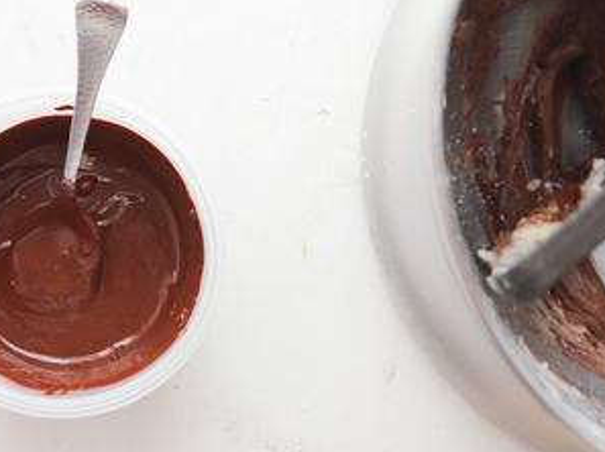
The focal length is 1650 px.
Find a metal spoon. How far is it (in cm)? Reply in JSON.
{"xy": [64, 222], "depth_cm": 56.7}
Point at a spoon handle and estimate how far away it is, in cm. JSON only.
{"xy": [90, 70], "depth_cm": 52.5}
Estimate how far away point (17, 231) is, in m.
0.568
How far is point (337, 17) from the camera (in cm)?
59.8
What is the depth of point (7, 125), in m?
0.556
